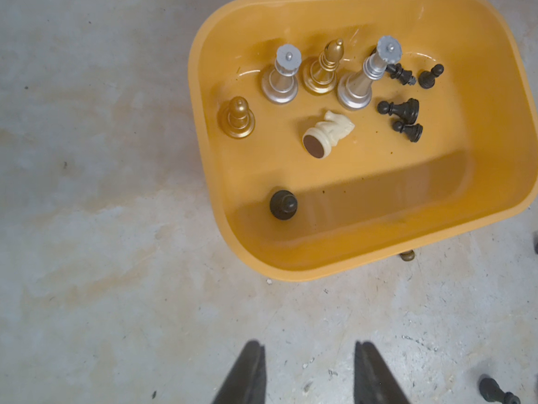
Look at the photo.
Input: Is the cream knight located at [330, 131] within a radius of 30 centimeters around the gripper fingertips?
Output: Yes.
